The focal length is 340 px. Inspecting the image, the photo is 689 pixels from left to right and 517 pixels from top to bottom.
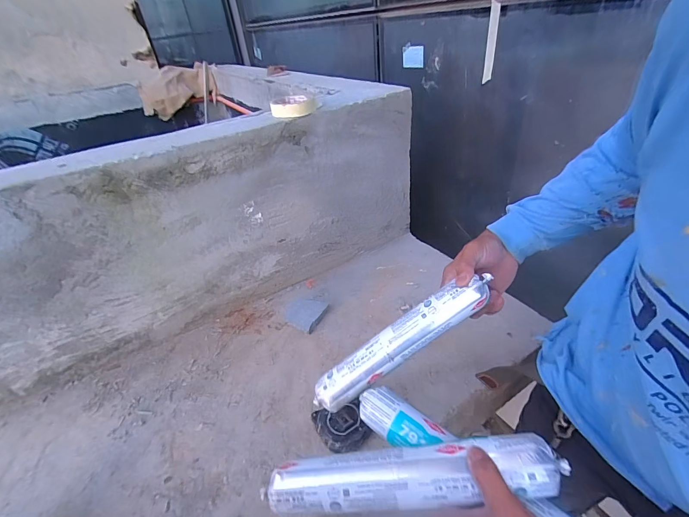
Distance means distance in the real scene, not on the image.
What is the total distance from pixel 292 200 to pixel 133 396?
1.622 ft

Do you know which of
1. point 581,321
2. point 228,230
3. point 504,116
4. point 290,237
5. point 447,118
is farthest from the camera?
point 447,118

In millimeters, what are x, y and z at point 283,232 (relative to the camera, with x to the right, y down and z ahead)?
(-141, -60, 778)

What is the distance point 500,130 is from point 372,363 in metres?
0.782

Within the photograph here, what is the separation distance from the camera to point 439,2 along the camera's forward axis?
85.6 centimetres

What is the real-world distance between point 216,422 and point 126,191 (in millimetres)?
423

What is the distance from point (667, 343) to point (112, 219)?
72.1 cm

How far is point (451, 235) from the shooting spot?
118.1cm

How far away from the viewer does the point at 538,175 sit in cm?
86.7

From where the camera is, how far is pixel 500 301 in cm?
44.5

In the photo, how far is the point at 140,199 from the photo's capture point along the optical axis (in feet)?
1.924

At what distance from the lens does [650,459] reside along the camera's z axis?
309 mm

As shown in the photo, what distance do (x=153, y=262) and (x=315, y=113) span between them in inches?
16.94

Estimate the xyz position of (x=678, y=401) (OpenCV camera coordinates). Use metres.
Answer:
(0.245, 0.105, 0.249)

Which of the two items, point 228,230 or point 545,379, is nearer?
point 545,379

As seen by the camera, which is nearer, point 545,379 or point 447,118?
point 545,379

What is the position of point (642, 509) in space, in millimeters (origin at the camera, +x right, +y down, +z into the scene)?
(351, 295, 399)

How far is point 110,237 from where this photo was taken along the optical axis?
59.1 cm

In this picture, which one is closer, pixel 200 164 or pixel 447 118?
pixel 200 164

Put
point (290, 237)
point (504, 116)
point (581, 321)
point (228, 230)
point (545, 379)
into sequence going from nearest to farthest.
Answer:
point (581, 321)
point (545, 379)
point (228, 230)
point (290, 237)
point (504, 116)

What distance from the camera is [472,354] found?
66.3 cm

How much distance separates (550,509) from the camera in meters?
0.308

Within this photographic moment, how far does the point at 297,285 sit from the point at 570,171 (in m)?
0.620
